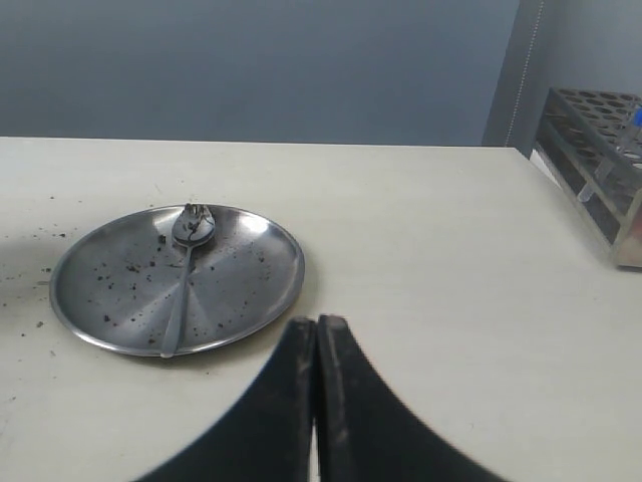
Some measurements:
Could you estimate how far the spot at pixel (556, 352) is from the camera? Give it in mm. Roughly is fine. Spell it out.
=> Three hundred eighty-nine millimetres.
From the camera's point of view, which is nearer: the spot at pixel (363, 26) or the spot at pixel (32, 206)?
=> The spot at pixel (32, 206).
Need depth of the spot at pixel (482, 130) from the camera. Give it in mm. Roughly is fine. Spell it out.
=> One thousand six millimetres.
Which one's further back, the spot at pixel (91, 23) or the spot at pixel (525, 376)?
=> The spot at pixel (91, 23).
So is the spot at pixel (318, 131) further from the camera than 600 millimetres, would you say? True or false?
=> True.
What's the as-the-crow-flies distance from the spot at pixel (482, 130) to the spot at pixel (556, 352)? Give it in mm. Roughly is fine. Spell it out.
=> Six hundred ninety-five millimetres.
